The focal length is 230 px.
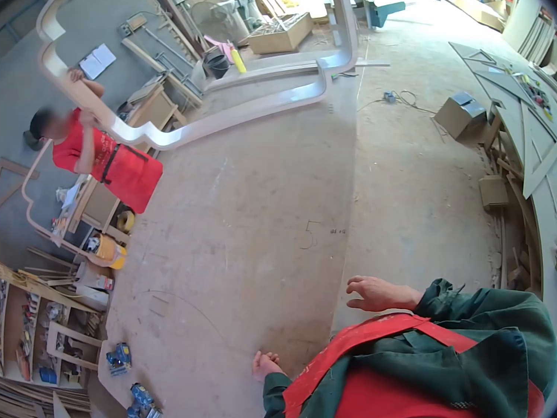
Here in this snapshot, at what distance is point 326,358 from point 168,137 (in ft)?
4.470

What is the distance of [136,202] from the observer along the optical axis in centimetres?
142.9

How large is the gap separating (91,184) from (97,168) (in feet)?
2.084

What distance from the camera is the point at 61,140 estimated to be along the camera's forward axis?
0.838 m

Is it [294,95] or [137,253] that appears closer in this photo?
[137,253]

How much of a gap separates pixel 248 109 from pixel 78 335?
2.339 meters

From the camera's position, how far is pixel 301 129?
1028 mm

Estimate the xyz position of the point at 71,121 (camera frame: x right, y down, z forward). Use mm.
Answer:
(-1165, -514, 819)

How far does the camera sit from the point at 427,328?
0.771 feet

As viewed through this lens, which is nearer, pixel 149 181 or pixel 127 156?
pixel 127 156

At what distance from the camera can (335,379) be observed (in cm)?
23.6

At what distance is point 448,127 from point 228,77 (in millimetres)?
2088

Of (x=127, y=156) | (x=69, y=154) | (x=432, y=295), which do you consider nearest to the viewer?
(x=432, y=295)

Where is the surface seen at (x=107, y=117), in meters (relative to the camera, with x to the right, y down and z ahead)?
(-0.972, -0.537, 0.967)

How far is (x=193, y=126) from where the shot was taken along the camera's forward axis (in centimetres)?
125.0

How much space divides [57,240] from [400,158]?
3.080m

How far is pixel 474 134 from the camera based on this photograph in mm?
1562

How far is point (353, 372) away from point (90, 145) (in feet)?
4.759

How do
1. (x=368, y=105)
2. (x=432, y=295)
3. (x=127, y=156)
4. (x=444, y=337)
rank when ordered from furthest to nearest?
(x=368, y=105) → (x=127, y=156) → (x=432, y=295) → (x=444, y=337)

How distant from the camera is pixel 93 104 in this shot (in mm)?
857

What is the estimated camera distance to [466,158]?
1564 millimetres

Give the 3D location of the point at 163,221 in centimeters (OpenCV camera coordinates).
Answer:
(-53.3, 5.9, 96.9)

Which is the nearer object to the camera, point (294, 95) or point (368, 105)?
point (294, 95)
